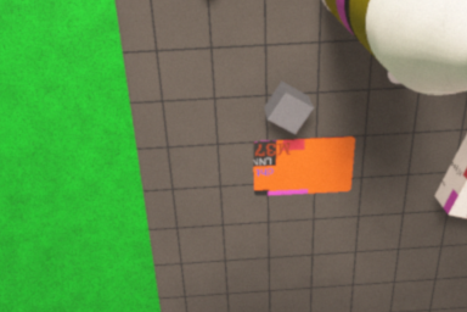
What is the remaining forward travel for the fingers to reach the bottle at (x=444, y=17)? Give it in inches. roughly 5.1 inches
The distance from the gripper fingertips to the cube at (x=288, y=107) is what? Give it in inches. roughly 11.5 inches
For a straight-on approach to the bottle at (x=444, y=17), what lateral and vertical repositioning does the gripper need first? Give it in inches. right by 3.4 inches; up by 0.7 inches
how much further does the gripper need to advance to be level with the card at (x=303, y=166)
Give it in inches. roughly 11.9 inches
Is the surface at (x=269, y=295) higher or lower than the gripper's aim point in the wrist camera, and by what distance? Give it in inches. down by 11.7 inches
